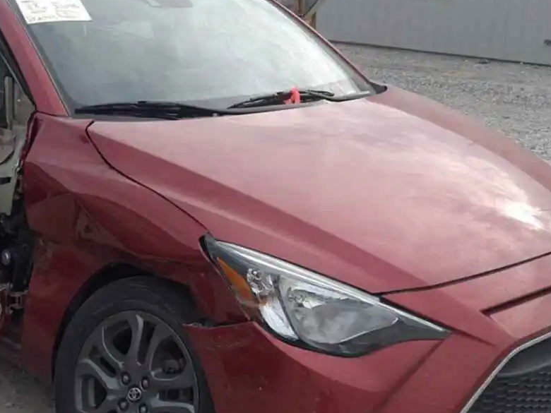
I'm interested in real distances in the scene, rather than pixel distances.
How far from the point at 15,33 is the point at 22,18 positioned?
0.08m

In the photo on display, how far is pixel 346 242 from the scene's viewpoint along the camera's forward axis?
2.63 metres

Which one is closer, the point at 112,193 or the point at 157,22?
the point at 112,193

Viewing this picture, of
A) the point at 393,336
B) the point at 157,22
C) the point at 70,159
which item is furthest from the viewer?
the point at 157,22

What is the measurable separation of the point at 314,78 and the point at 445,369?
1.69 metres

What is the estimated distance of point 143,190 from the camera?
2.82 m

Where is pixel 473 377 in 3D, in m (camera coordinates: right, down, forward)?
(0.50, 0.44, 2.53)

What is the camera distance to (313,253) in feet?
8.50

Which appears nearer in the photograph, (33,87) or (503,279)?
(503,279)

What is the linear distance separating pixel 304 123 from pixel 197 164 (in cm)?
59

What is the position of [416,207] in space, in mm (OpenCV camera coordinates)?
(406, 2, 2859)

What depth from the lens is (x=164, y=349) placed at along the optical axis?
2790mm

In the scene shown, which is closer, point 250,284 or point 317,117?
point 250,284

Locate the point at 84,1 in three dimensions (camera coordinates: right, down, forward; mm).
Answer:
(-710, -763, 3602)

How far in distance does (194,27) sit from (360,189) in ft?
4.01

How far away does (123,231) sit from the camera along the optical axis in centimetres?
281

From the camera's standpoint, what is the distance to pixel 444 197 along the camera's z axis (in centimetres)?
296

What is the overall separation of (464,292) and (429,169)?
65cm

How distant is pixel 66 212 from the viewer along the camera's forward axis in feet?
9.83

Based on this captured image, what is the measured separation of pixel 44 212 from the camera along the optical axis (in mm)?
3078

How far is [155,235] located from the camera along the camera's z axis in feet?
8.93

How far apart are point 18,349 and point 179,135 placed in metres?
0.95

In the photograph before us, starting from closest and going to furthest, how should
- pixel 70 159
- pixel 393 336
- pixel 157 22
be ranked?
pixel 393 336
pixel 70 159
pixel 157 22
